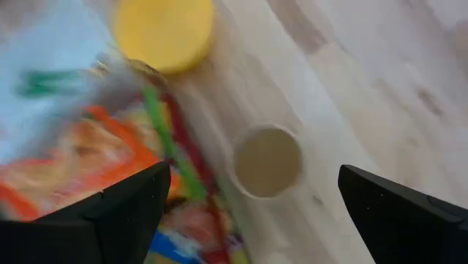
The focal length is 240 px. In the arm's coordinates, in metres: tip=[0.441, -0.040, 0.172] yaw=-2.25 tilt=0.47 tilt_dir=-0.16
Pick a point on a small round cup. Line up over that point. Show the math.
Small round cup: pixel (268, 161)
Spot straight below the gripper: (271, 162)
Error right in the picture ≈ -0.003 m
Error up in the picture ≈ 0.000 m
Picture right, in the arm's axes = (cos(yaw), sin(yaw)) = (cos(-2.25), sin(-2.25)) = (-0.628, -0.778)
Picture up, in the arm's axes = (-sin(yaw), cos(yaw)) = (0.778, -0.628)
Move = error right * picture right + error up * picture up = -0.003 * (-0.628, -0.778) + 0.000 * (0.778, -0.628) = (0.002, 0.002) m
New position = tip + move = (0.441, -0.040) + (0.002, 0.002) = (0.443, -0.038) m
Distance to move = sqrt(0.002^2 + 0.002^2) = 0.003 m
Already lined up (within 0.02 m)? 0.003 < 0.02, so yes
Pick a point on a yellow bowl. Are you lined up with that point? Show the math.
Yellow bowl: pixel (164, 29)
Spot straight below the gripper: (271, 162)
Error right in the picture ≈ -0.129 m
Error up in the picture ≈ 0.147 m
Picture right, in the arm's axes = (cos(yaw), sin(yaw)) = (cos(-2.25), sin(-2.25)) = (-0.628, -0.778)
Picture up, in the arm's axes = (-sin(yaw), cos(yaw)) = (0.778, -0.628)
Move = error right * picture right + error up * picture up = -0.129 * (-0.628, -0.778) + 0.147 * (0.778, -0.628) = (0.195, 0.008) m
New position = tip + move = (0.441, -0.040) + (0.195, 0.008) = (0.636, -0.032) m
Distance to move = sqrt(0.195^2 + 0.008^2) = 0.195 m
Lined up (within 0.02 m)? 0.195 >= 0.02, so no
